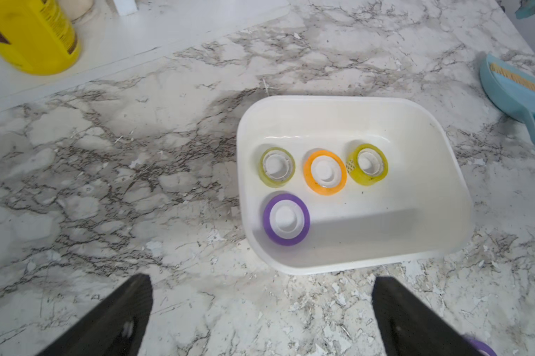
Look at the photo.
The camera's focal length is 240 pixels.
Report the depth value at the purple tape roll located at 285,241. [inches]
The depth is 10.0 inches.
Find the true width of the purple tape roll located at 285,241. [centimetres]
Maybe 5.3 centimetres.
